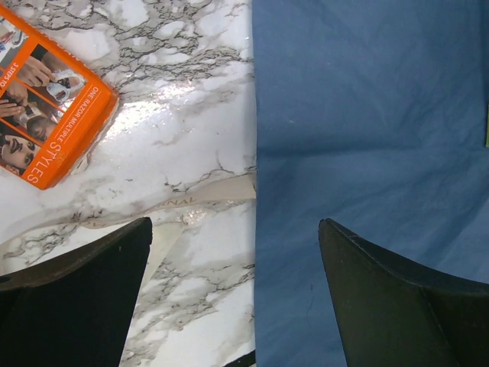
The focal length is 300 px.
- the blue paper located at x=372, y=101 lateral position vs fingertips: Right 5.1 in
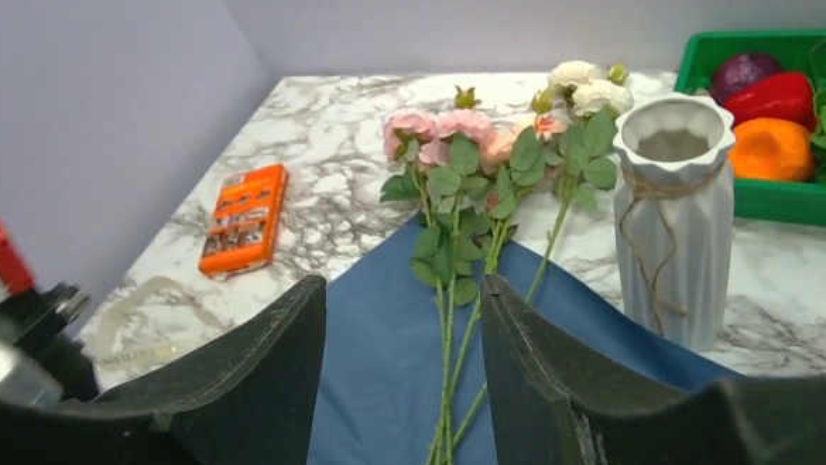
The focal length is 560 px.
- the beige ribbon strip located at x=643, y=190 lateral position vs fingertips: Right 5.8 in
